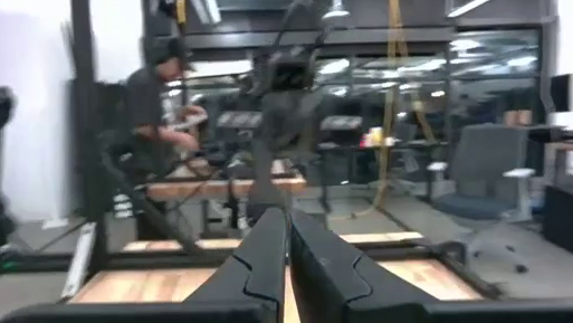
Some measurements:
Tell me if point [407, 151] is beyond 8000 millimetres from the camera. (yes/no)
no
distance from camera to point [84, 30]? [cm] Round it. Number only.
70
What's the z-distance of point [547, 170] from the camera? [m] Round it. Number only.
3.70
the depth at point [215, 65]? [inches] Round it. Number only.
197
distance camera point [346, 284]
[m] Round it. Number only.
0.06
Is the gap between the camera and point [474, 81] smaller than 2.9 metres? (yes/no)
no
